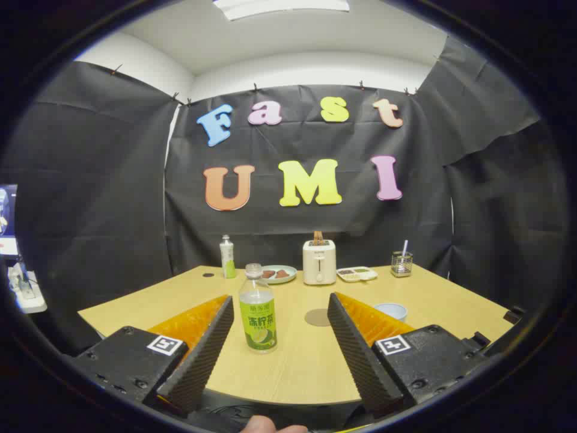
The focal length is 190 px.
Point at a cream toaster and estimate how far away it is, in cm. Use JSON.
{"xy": [319, 261], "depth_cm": 67.6}
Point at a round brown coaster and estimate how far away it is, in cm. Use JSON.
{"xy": [319, 317], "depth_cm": 42.6}
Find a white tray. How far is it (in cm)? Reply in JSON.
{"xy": [356, 275], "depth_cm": 70.2}
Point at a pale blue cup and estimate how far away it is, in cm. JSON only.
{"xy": [392, 310], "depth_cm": 29.3}
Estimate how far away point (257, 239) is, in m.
1.024
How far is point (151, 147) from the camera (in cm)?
85.6
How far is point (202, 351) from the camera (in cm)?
6.8
